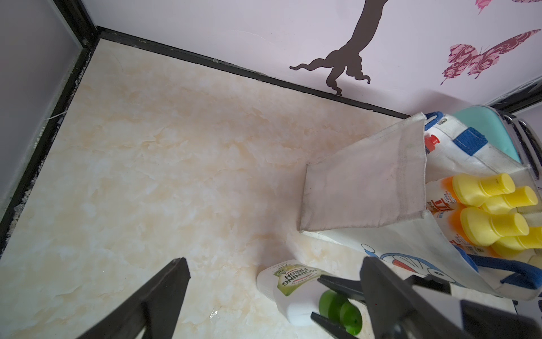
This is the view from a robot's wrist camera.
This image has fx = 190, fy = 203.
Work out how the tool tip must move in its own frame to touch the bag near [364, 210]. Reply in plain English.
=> The hand-frame displacement from the fingertips to the bag near [364, 210] is 12.7 cm to the right, 8.6 cm down and 14.5 cm forward.
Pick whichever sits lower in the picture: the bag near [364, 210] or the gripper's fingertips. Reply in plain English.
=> In the picture, the gripper's fingertips appear lower than the bag near [364, 210].
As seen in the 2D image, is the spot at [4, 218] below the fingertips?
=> No.
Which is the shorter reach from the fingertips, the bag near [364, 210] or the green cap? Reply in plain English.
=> Measured against the bag and the green cap, the gripper tips sit closer to the green cap.
